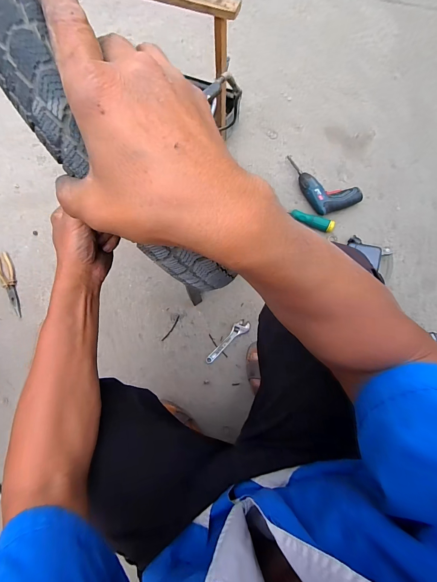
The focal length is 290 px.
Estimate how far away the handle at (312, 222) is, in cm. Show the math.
Edge pixels: (289, 214), (334, 228)
Actual size across the view ~ 11.5 cm
Size in pixels = sqrt((334 - 289)**2 + (228 - 214)**2) = 47 px
Distance = focal length * actual size / size in pixels = 290 * 11.5 / 47 = 71.0 cm
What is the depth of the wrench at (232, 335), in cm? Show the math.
Edge pixels: (205, 359), (249, 322)
Actual size across the view ~ 14.4 cm
Size in pixels = sqrt((249 - 205)**2 + (359 - 322)**2) = 57 px
Distance = focal length * actual size / size in pixels = 290 * 14.4 / 57 = 73.3 cm
